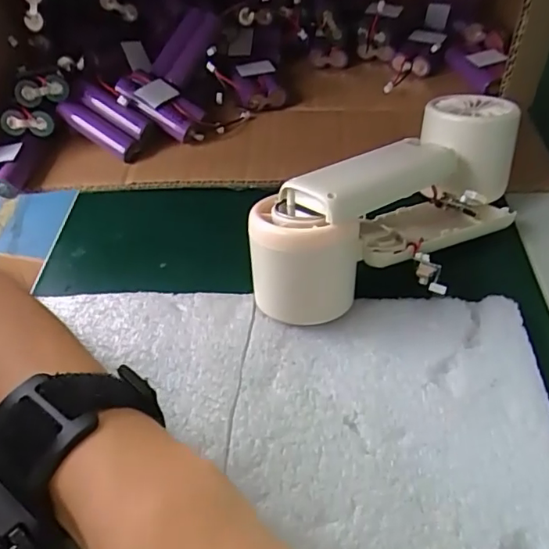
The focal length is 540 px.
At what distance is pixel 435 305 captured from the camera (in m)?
0.29

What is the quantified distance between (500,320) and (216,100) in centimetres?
28.2

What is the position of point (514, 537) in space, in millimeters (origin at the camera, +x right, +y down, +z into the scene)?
(94, 103, 212)

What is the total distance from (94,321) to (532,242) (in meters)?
0.27

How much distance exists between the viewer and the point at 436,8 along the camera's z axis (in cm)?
51.1

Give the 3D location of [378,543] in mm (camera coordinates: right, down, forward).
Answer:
(41, 105, 213)

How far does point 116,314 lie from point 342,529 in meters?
0.16

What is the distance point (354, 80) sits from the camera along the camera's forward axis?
0.47 metres

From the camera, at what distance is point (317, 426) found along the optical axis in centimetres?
24.7

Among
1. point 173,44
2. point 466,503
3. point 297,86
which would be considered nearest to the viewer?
point 466,503

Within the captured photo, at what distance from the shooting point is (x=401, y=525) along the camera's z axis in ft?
0.71

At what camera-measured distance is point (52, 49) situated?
1.496 feet

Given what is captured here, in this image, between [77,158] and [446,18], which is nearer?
[77,158]

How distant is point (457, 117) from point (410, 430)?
0.593 feet

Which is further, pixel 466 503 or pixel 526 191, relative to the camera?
pixel 526 191

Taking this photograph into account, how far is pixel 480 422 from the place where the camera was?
0.24 metres

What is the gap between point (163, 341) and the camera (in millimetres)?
281

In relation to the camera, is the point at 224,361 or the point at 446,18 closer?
the point at 224,361

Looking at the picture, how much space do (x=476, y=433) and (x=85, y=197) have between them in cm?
29.8

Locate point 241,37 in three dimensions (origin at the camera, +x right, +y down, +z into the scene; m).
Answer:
(-0.029, -0.207, 0.476)

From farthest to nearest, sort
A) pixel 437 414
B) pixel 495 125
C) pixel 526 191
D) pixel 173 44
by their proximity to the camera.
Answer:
1. pixel 173 44
2. pixel 526 191
3. pixel 495 125
4. pixel 437 414

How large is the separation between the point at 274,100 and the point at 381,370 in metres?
0.26

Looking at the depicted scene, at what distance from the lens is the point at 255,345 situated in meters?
0.28
